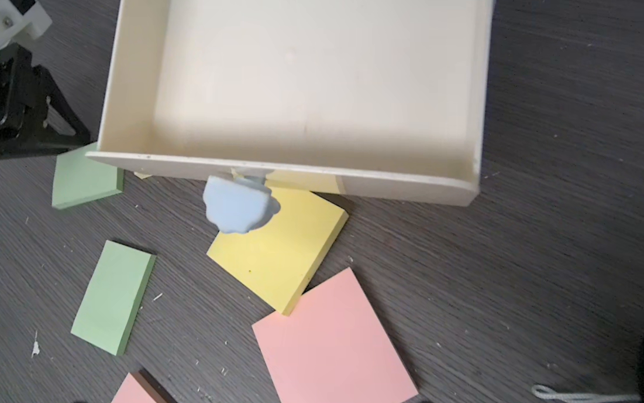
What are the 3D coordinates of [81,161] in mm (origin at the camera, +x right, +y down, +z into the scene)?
(-236, -37, 350)

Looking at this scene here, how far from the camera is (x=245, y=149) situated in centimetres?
18.8

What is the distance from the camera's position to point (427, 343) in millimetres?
249

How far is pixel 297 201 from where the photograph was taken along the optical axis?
0.278 metres

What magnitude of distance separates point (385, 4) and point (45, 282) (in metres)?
0.356

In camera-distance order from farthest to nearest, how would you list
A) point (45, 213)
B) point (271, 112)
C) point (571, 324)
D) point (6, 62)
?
1. point (45, 213)
2. point (6, 62)
3. point (571, 324)
4. point (271, 112)

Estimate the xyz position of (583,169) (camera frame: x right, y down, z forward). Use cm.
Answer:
(15.0, -1.8, 25.9)

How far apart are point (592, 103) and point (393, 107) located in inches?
6.45

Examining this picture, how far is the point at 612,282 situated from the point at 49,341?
40.4 centimetres

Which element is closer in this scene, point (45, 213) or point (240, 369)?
point (240, 369)

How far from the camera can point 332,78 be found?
0.183 m

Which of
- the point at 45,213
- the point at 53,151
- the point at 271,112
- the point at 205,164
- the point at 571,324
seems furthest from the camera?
the point at 45,213

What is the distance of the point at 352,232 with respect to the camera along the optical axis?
0.918 feet

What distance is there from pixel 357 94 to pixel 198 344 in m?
0.205

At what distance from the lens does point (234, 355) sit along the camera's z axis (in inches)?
10.72

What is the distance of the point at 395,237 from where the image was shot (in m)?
0.272

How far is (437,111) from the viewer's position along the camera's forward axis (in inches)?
6.59

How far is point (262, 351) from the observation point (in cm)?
25.8

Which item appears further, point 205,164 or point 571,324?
point 571,324

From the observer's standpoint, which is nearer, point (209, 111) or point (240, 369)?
point (209, 111)

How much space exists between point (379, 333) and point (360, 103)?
0.134m

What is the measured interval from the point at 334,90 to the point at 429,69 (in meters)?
0.040

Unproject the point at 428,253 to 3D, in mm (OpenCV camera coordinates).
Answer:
(64, 31, 264)
